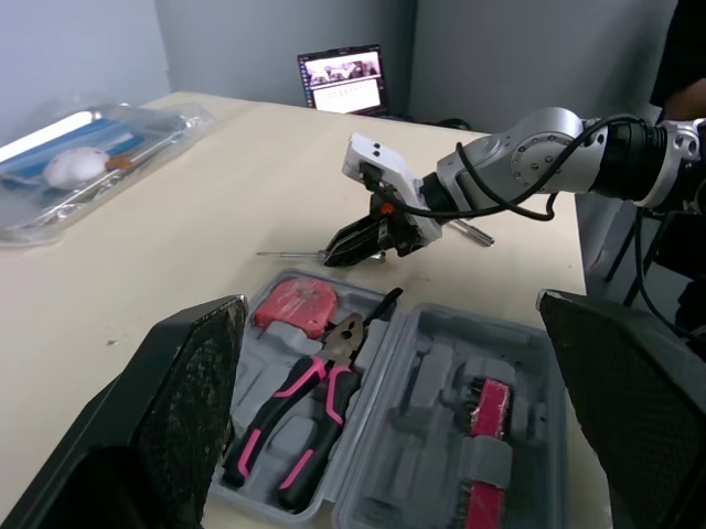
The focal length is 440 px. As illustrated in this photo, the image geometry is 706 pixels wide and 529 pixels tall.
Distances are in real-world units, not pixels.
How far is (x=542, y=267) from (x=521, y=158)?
0.150 meters

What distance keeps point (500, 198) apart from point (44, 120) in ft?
2.219

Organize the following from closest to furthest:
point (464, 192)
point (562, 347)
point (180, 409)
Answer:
point (180, 409) → point (562, 347) → point (464, 192)

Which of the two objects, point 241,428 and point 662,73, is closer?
point 241,428

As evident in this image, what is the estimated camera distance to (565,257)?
443mm

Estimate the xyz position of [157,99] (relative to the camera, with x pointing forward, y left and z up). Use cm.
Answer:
(82.6, 38.4, 31.5)

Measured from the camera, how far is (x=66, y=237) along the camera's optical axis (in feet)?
1.501

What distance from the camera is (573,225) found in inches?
19.31

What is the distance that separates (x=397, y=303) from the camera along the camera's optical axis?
0.359 metres

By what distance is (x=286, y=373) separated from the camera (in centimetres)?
30.1

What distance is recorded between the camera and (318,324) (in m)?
0.334

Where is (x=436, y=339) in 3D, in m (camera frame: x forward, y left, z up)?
(0.334, -0.060, -0.058)

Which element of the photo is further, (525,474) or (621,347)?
(525,474)

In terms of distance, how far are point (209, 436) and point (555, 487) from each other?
0.233 m

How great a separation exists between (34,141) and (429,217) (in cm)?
52.7

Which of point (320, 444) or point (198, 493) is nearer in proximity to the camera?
point (198, 493)

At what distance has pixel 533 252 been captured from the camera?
1.475 ft

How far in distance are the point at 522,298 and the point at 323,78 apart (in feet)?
2.941

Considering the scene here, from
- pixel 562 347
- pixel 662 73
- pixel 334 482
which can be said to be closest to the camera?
pixel 562 347

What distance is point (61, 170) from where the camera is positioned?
499 millimetres

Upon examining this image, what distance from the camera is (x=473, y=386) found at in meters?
0.296

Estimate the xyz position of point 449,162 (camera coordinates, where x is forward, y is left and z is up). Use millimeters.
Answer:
(364, -77, 85)

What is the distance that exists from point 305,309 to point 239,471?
13.5cm
